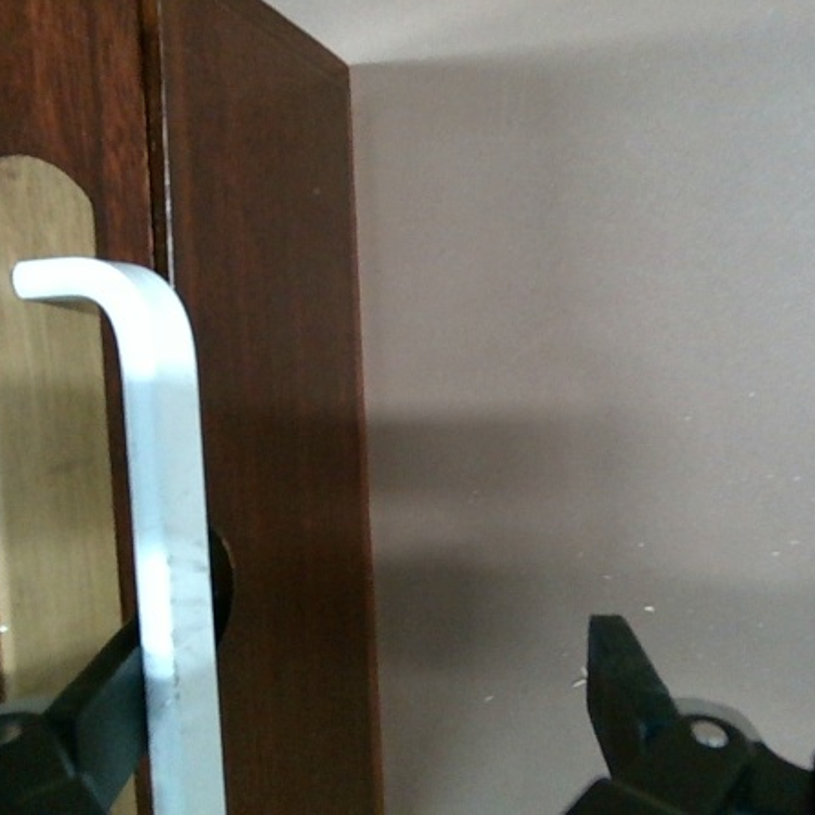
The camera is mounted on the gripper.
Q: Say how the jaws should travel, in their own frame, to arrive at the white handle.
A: 3.9 cm to the left, 7.8 cm up, 3.2 cm back
